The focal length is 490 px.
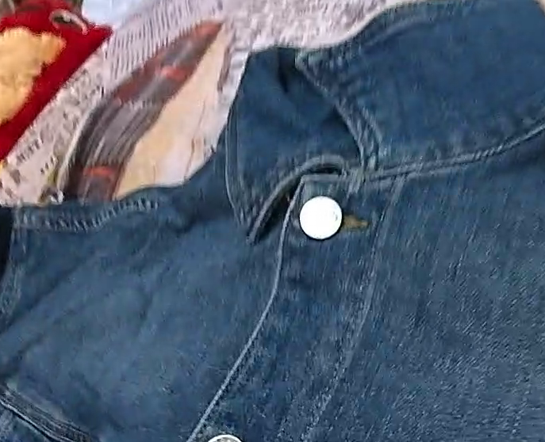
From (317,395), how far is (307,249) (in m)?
0.060

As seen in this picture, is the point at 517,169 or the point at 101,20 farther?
the point at 101,20

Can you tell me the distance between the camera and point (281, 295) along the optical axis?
0.189 m

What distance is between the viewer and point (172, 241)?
0.907ft

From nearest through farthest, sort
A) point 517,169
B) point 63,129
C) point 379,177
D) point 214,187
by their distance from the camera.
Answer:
point 517,169 < point 379,177 < point 214,187 < point 63,129

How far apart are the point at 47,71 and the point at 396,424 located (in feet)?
1.809

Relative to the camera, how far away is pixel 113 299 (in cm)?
26.8

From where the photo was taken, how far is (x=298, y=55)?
228mm

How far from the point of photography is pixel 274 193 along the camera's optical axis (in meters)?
0.211

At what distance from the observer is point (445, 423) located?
132 millimetres

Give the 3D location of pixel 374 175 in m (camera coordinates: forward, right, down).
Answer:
(0.190, 0.039, -0.019)

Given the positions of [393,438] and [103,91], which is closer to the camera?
[393,438]

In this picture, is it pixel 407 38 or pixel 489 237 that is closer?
pixel 489 237

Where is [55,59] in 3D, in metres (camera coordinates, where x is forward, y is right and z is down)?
(0.529, -0.265, -0.206)

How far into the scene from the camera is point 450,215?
0.166 m

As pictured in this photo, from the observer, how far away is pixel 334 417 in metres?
0.147

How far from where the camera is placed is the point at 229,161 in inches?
9.58

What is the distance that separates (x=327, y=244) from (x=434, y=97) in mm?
73

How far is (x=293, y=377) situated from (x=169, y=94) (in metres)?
0.261

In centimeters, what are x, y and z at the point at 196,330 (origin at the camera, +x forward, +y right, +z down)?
(20.7, -3.4, 4.7)

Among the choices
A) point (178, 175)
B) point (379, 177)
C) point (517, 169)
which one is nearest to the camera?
point (517, 169)

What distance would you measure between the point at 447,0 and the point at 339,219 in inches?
4.37

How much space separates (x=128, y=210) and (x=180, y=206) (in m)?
0.058
